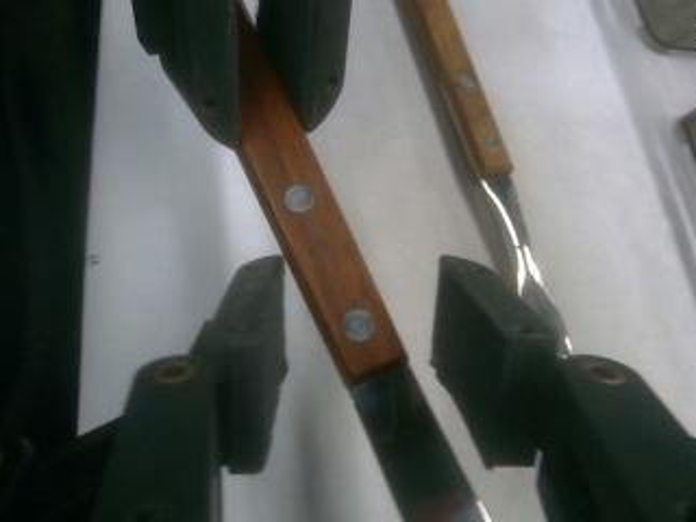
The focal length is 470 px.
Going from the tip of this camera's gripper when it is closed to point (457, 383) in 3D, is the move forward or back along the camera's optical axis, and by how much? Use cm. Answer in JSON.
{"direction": "back", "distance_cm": 2.5}

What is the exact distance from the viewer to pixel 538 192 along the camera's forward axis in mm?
185

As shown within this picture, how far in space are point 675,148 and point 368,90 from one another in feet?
0.467

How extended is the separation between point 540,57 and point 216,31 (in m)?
0.174

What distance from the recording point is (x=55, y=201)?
0.164 m

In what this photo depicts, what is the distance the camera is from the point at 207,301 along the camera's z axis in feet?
0.443

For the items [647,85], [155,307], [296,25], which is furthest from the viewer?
[647,85]

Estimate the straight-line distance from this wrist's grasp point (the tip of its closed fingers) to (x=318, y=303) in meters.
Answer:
0.023

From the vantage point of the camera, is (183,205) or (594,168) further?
(594,168)

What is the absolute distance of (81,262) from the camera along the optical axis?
12.9cm

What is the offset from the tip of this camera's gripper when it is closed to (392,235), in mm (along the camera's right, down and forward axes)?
(13, -15, 48)

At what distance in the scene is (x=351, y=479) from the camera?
0.133 meters

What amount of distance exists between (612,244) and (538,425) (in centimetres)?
13.9

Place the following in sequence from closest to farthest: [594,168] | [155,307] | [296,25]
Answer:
[296,25] < [155,307] < [594,168]

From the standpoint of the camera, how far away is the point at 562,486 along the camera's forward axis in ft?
0.215

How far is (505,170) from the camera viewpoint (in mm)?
167

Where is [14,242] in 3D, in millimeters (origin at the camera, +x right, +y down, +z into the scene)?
(-122, -7, 164)

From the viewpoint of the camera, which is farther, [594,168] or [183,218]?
[594,168]

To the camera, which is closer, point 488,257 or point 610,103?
point 488,257

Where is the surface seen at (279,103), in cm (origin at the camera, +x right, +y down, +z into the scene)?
(-1.5, -3.3, 9.9)

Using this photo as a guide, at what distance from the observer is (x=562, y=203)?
0.187 m

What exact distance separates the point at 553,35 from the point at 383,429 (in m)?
0.204

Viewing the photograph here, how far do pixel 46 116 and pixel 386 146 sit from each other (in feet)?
0.450

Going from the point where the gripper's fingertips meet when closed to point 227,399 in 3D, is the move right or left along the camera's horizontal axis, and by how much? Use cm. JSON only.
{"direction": "left", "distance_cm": 2.0}

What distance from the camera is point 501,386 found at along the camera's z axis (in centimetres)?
7.2

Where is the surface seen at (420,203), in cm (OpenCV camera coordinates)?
(2.5, -2.0, 16.8)

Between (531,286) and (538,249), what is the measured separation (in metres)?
0.016
